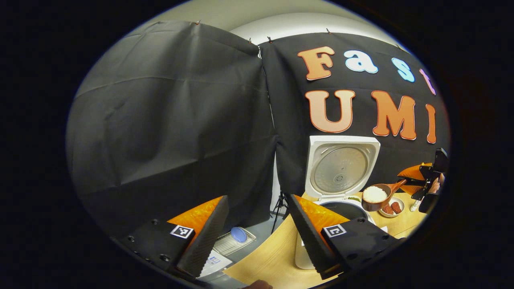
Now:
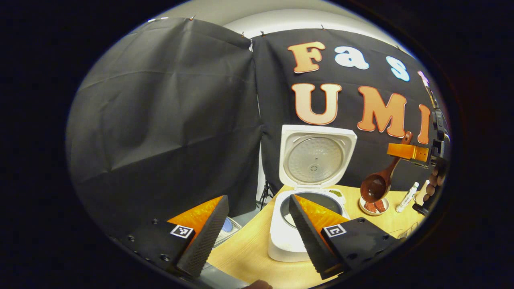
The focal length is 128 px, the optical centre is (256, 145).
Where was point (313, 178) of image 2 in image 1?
[338, 188]
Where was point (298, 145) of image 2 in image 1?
[326, 157]
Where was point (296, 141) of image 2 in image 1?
[324, 153]
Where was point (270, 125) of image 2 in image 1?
[284, 135]
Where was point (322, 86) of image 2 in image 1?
[336, 93]
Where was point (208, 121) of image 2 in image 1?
[224, 132]
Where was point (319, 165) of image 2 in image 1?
[345, 175]
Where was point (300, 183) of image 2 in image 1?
[325, 194]
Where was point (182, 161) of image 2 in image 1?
[197, 176]
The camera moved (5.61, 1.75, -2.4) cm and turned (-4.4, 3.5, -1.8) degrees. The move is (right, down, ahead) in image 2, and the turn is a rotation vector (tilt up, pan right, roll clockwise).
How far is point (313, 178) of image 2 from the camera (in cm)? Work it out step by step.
Same point in image 1: (338, 188)
Lens distortion: too large to triangulate
Depth by eye ≈ 42.0 cm
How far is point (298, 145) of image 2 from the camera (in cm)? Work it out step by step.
Same point in image 1: (326, 157)
Lens distortion: too large to triangulate
Depth by eye ≈ 37.5 cm
